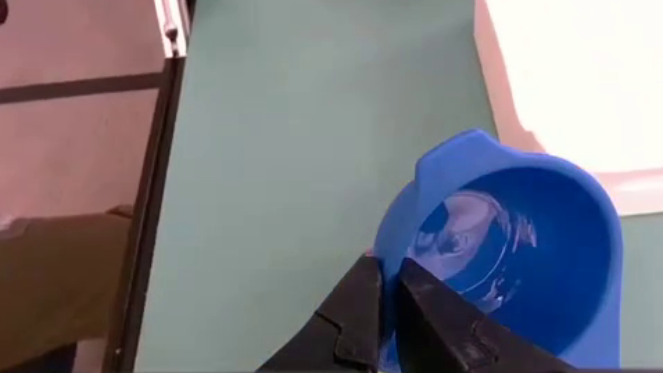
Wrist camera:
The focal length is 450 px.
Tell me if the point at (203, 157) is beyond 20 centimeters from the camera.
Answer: yes
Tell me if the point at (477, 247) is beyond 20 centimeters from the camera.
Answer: no
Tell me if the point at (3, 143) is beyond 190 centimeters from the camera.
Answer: no
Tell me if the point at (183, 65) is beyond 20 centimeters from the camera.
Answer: yes
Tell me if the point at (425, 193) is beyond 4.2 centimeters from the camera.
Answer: yes
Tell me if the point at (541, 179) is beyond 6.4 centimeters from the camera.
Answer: yes
